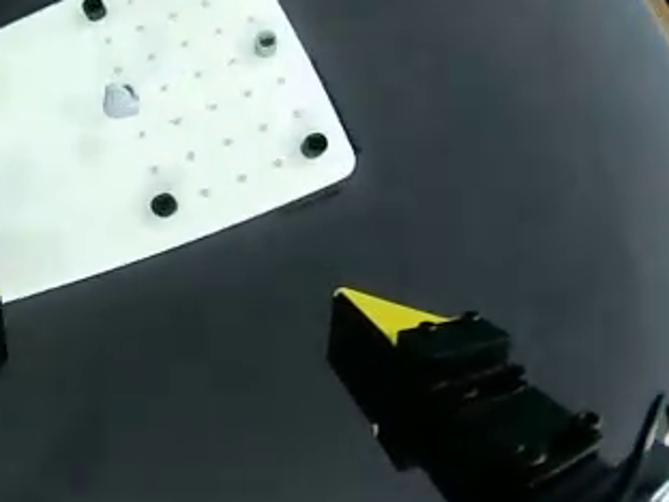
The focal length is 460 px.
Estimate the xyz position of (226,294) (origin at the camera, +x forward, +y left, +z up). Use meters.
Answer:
(0.224, 0.053, -0.023)

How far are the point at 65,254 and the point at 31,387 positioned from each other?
0.08m

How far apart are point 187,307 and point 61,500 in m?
0.14

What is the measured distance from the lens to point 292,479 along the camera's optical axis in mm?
233

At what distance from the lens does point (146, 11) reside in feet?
0.69

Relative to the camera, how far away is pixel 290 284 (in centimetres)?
23.2

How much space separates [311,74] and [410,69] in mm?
63

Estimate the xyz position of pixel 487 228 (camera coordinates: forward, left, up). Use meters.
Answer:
(0.261, -0.092, 0.009)

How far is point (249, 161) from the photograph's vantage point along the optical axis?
22.2 cm

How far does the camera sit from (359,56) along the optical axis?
0.800 ft

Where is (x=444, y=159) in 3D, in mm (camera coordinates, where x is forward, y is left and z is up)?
(254, -65, 48)

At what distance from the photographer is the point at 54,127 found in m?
0.20

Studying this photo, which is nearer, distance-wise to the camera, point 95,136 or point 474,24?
point 95,136

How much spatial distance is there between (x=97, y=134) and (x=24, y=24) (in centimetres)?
8.9

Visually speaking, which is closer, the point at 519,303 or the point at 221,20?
the point at 221,20

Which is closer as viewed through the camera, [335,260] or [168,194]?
[168,194]

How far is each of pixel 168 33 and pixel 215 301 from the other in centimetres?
14.7

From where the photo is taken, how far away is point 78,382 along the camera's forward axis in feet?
0.67

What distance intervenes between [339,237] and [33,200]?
162 mm

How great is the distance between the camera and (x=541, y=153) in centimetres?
27.3

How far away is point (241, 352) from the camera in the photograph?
0.23 meters
